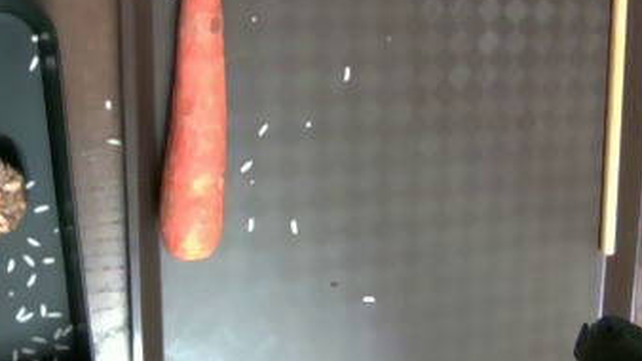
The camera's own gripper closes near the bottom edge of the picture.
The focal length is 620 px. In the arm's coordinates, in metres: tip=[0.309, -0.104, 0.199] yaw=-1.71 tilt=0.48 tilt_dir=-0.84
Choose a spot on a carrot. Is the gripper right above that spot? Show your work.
Carrot: at (190, 208)
Going straight down, the gripper lands at: (150, 164)
Error right in the image ~ 0.016 m
Error up in the image ~ -0.017 m
Image right, in the arm's axes = (cos(yaw), sin(yaw)) = (cos(-1.71), sin(-1.71)) = (-0.139, -0.990)
Image up, in the arm's axes = (-sin(yaw), cos(yaw)) = (0.990, -0.139)
Move = error right * image right + error up * image up = 0.016 * (-0.139, -0.990) + (-0.017) * (0.990, -0.139) = (-0.019, -0.013) m
Target = tip + move = (0.309, -0.104) + (-0.019, -0.013) = (0.290, -0.117) m
Distance to move = sqrt((-0.019)**2 + (-0.013)**2) = 0.023 m
Lined up (within 0.02 m)? 0.023 >= 0.02, so no
